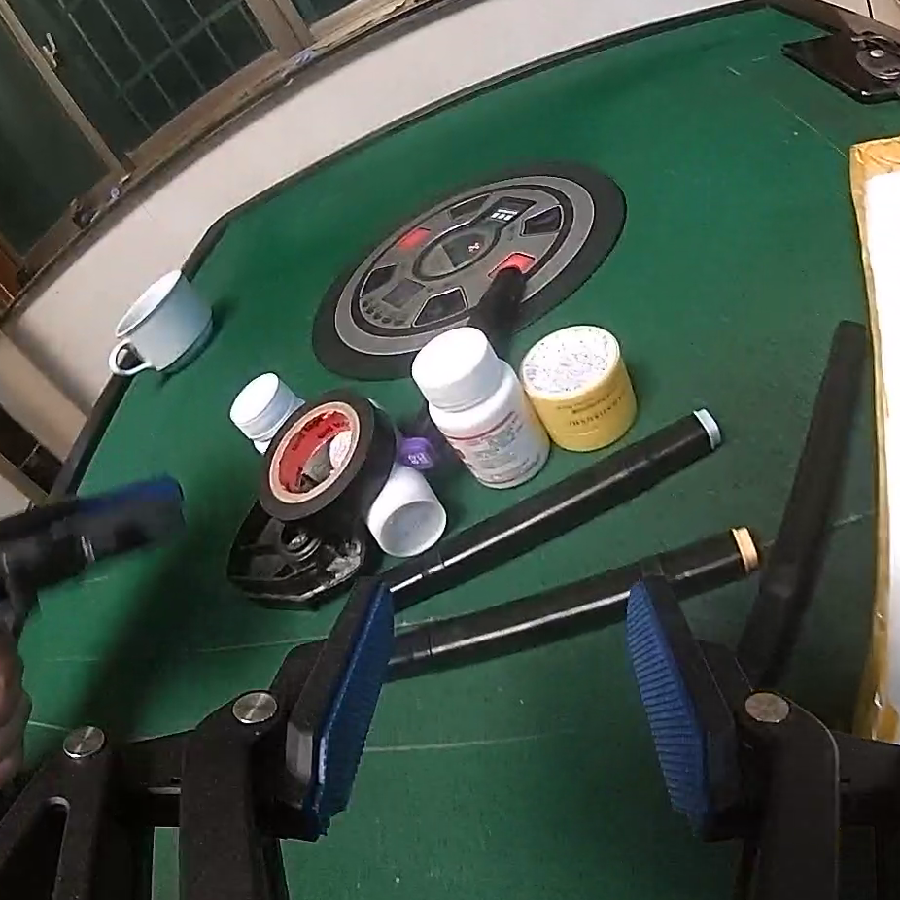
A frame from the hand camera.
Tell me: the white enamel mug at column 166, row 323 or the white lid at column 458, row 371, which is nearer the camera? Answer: white lid
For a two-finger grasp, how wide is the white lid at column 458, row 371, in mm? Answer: 29
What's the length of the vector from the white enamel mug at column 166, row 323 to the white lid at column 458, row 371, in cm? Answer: 37.8
